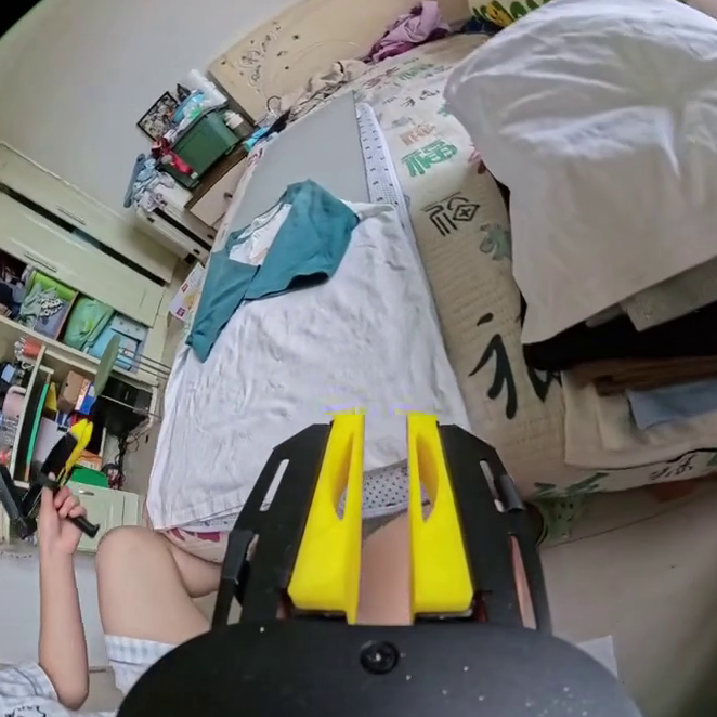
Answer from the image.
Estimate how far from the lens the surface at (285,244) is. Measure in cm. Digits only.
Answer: 60.2
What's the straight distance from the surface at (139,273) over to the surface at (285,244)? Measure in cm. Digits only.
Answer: 268.7
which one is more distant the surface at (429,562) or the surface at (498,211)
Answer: surface at (498,211)
